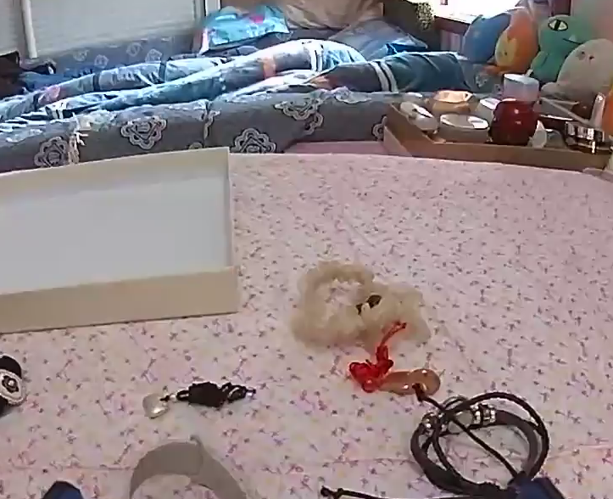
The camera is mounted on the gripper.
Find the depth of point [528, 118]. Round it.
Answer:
69cm
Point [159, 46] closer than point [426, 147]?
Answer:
no
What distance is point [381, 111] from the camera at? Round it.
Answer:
93cm
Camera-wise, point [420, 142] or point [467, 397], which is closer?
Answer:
point [467, 397]
